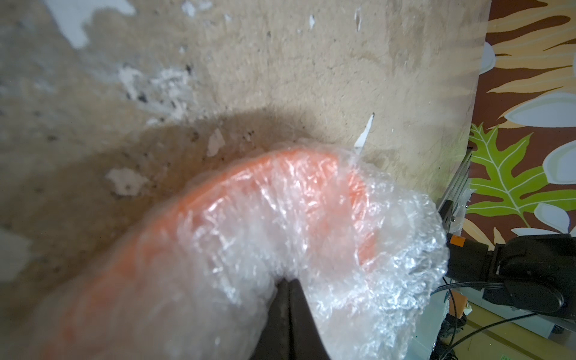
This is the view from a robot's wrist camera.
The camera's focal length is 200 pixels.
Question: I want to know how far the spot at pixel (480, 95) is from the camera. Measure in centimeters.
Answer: 42.1 cm

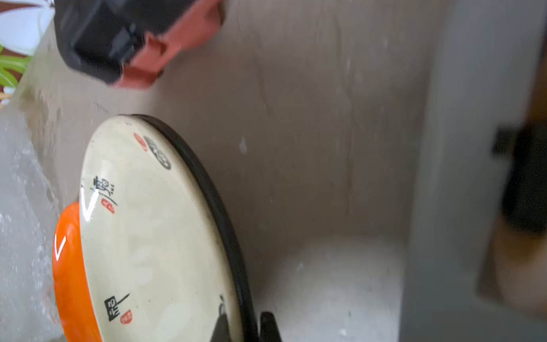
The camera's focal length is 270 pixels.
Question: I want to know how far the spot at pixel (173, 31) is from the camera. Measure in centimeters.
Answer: 13.4 cm

